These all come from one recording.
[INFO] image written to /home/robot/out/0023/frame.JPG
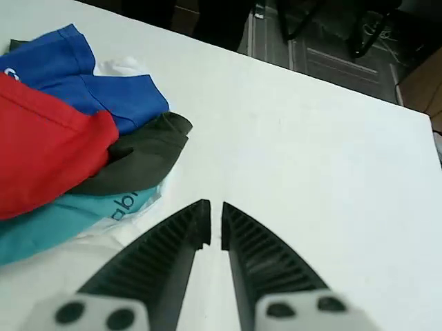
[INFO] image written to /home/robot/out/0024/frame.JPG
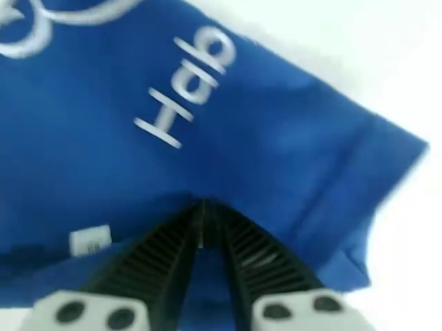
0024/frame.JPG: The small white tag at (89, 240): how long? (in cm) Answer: 1.9 cm
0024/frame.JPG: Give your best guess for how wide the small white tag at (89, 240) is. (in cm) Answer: 1.1 cm
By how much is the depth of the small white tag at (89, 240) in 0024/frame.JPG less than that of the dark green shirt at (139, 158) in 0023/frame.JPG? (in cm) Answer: 14.0 cm
